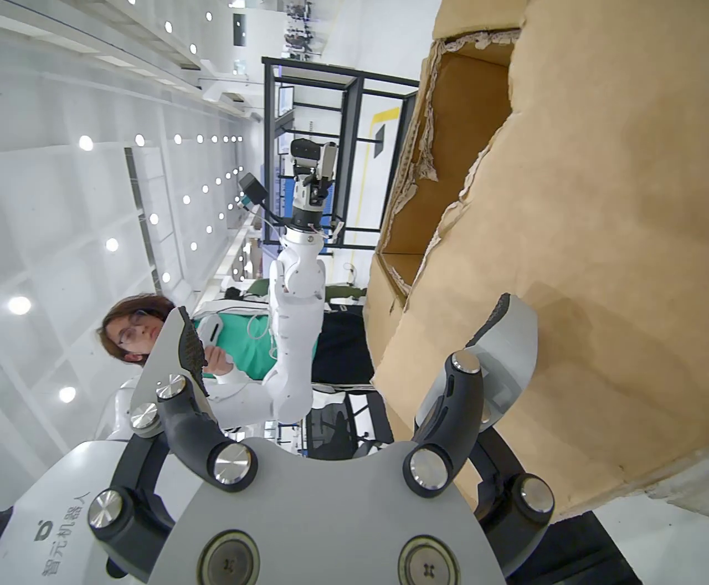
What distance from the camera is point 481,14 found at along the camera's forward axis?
0.16 metres

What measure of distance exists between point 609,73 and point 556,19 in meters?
0.04

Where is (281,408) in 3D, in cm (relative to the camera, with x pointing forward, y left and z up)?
(58.9, 13.4, -27.9)

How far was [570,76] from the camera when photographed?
11.7cm

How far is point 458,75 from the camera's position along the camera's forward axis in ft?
0.77

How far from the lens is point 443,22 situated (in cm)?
20.0

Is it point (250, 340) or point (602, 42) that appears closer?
point (602, 42)

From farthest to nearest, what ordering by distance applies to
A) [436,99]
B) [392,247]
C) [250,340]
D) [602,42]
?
[250,340]
[392,247]
[436,99]
[602,42]

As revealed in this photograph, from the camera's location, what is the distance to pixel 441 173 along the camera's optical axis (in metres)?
0.29

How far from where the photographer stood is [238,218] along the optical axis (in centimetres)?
657.3

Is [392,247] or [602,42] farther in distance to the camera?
[392,247]

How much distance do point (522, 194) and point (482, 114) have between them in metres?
0.17

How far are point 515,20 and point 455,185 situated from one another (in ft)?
0.56

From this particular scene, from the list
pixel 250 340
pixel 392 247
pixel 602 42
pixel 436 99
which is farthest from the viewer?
pixel 250 340

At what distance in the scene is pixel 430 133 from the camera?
10.40 inches

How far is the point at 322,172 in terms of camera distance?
419 millimetres

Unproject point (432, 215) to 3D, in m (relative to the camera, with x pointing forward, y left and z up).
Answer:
(0.321, -0.110, 0.082)

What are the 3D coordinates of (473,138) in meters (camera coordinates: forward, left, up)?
(0.272, -0.140, 0.153)

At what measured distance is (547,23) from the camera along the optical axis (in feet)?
0.40

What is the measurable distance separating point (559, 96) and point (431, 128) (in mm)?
152

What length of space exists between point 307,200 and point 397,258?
0.20 meters

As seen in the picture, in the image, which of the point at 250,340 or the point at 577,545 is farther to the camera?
the point at 250,340

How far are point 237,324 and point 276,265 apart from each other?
40.1cm
